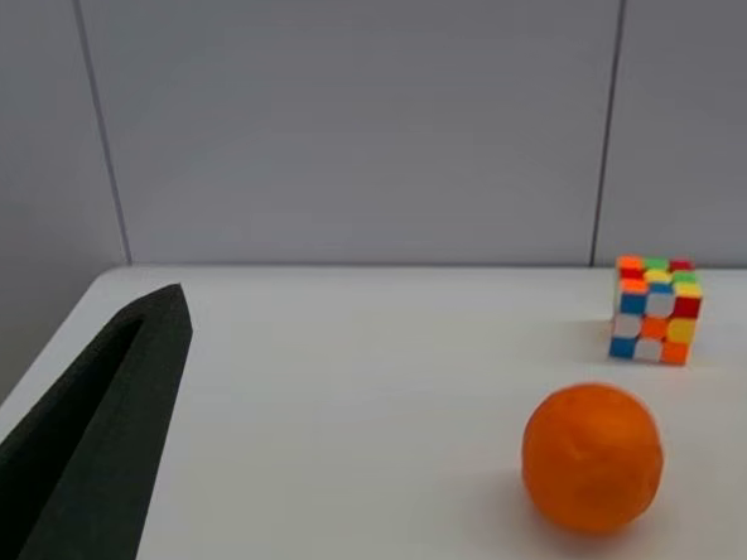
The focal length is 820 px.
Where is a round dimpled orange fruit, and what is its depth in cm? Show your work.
Pixel: (592, 447)
Edge pixels: (592, 384), (592, 534)
Apparent span = 534 - 384 = 150 px
True span ≈ 7.7 cm
Distance = focal length · true span / apparent span = 820 · 7.7 / 150 = 42.1 cm
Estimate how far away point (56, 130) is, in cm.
64.1
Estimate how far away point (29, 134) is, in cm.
64.2
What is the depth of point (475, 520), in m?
0.45
